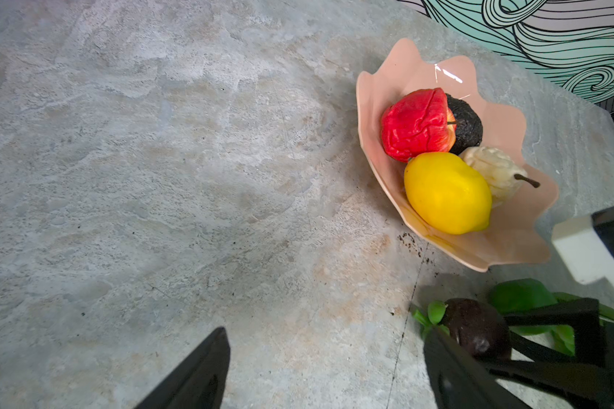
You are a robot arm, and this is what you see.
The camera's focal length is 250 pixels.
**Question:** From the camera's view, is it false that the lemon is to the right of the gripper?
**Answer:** no

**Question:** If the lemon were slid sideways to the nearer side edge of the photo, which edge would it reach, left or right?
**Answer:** right

